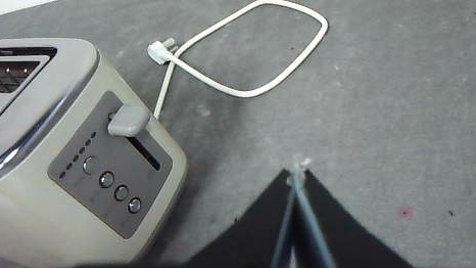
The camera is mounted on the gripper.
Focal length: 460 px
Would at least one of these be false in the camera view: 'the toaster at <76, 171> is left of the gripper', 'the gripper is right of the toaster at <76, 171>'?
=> no
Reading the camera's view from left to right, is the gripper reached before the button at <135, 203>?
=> no
